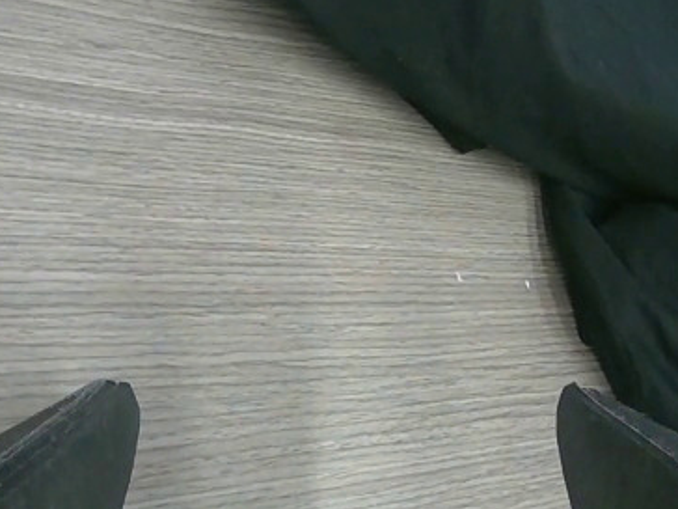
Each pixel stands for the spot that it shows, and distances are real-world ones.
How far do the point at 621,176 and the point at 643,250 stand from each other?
3.1cm

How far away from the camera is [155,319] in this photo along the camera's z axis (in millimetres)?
219

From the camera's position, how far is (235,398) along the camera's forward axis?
223mm

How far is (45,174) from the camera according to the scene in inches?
8.56

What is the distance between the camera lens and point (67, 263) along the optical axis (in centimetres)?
21.2

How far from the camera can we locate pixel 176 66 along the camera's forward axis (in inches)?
9.76

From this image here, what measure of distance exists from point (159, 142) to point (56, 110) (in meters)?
0.031

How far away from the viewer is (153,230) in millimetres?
227

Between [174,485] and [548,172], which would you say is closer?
[174,485]

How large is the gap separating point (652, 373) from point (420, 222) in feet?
0.372

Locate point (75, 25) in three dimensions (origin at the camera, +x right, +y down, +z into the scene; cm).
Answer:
(-8.2, -7.1, 23.6)

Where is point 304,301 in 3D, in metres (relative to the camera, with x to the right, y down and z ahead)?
(-0.011, 0.016, 0.244)

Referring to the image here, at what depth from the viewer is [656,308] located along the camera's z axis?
28.7 centimetres

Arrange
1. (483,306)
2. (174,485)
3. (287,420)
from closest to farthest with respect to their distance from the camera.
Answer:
(174,485)
(287,420)
(483,306)

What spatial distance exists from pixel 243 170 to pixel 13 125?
0.070 metres

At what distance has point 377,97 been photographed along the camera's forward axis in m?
0.285

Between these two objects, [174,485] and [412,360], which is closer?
[174,485]

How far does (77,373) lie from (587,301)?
0.195m

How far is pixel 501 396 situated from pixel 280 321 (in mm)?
92

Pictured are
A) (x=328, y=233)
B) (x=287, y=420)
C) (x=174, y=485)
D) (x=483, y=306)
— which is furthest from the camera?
(x=483, y=306)

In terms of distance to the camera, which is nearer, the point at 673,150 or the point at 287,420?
the point at 287,420

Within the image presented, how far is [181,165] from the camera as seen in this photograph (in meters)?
0.238

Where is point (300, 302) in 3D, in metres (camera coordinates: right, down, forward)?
(-0.013, 0.016, 0.243)
